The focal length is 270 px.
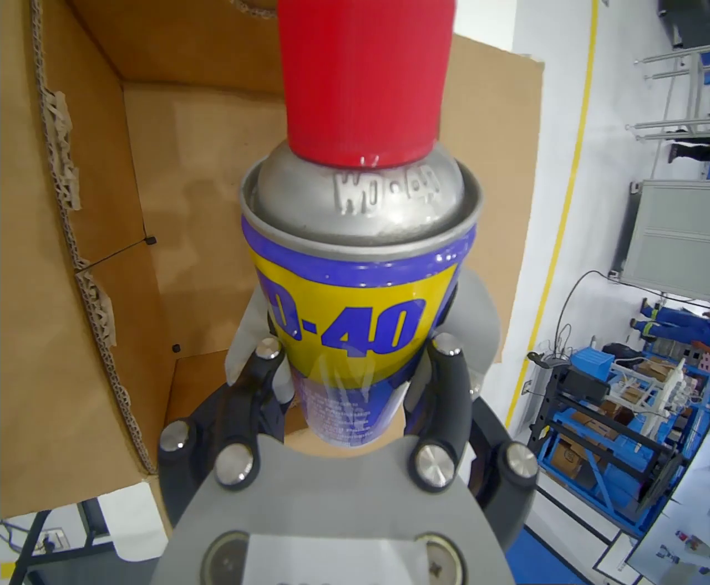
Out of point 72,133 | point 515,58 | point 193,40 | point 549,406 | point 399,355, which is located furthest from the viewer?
point 549,406

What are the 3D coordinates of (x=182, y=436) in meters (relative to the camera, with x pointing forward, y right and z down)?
(0.074, -0.046, 0.044)

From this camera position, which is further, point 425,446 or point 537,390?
point 537,390

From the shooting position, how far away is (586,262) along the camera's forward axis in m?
2.124

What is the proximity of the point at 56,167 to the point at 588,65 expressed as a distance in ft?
8.631

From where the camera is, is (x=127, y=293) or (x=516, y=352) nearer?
(x=127, y=293)

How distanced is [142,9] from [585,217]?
8.958ft

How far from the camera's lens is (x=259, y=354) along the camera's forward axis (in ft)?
0.300

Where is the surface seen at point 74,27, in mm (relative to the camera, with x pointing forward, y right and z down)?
(131, -154, -148)

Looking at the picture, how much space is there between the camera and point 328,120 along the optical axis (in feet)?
0.174

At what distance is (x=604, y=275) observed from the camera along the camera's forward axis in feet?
7.841

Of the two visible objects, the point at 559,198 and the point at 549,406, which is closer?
the point at 559,198

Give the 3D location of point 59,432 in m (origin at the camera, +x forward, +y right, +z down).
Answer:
(0.140, -0.163, 0.086)

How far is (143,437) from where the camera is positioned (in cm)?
17.2

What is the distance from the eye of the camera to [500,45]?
1.284 feet

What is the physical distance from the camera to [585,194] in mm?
1857

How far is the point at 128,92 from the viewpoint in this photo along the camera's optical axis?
0.739 feet

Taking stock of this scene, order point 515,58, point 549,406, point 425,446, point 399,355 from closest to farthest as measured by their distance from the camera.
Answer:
point 425,446
point 399,355
point 515,58
point 549,406

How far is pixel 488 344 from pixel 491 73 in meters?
0.230

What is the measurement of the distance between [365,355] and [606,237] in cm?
321.9

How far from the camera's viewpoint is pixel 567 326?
2267mm

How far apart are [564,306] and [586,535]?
215.3 centimetres

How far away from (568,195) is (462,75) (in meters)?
2.203
